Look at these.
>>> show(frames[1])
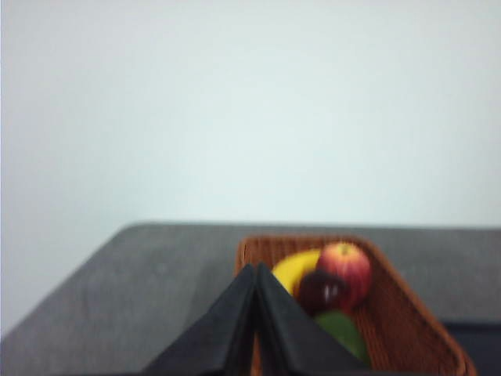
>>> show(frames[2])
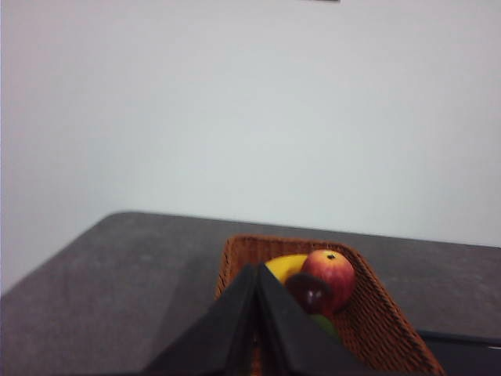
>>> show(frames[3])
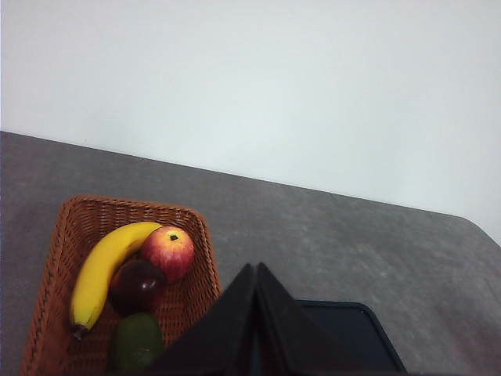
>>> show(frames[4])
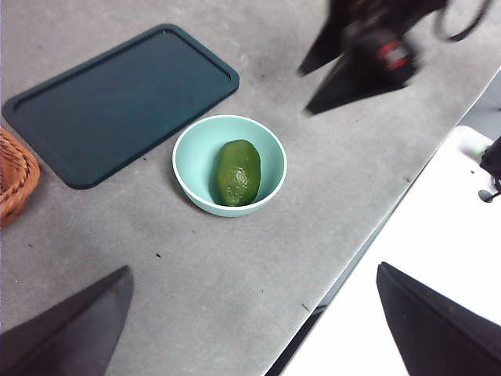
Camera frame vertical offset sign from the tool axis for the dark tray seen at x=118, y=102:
Up.
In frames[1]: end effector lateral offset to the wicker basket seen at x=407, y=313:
14.8 cm to the right.
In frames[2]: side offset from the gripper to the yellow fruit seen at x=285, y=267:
3.9 cm to the right.
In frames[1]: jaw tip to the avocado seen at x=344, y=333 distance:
20.7 cm.
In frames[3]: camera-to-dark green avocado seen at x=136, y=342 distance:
35.1 cm.
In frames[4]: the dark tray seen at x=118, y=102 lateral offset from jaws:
17.8 cm to the left.
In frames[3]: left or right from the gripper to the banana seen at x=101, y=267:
Left.
